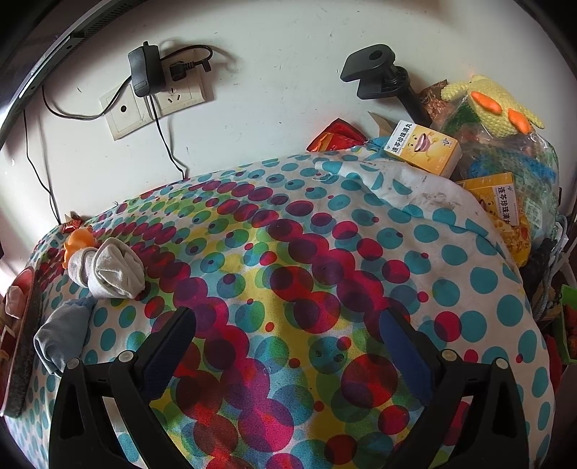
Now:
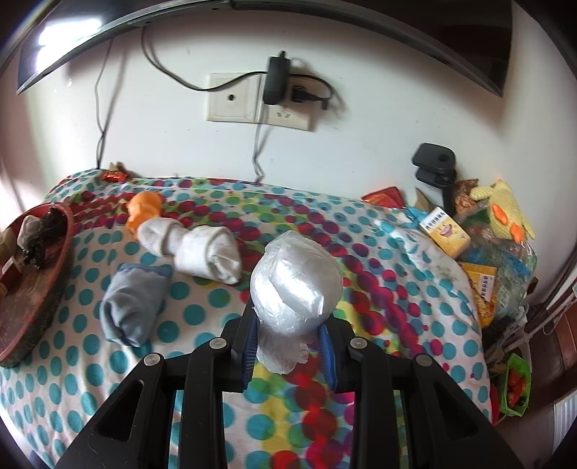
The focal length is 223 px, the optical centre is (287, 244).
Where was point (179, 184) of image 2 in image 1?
[117, 211]
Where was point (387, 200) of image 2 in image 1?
[339, 140]
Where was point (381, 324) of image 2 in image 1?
[332, 311]
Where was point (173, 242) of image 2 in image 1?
[87, 270]
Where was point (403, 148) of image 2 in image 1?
[328, 71]
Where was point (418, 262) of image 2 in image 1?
[391, 198]
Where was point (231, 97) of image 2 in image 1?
[123, 109]
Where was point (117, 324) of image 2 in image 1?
[46, 358]
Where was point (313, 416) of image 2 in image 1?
[220, 465]
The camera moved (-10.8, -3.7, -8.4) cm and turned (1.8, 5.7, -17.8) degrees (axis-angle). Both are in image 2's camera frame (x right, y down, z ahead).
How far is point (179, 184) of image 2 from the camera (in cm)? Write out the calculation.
Match in image 1: (117, 211)
Lens distortion: too large to triangulate
Depth by eye: about 37.5 cm
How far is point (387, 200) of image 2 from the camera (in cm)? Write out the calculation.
Match in image 1: (339, 140)
Lens distortion: too large to triangulate
Depth by eye: about 41.1 cm
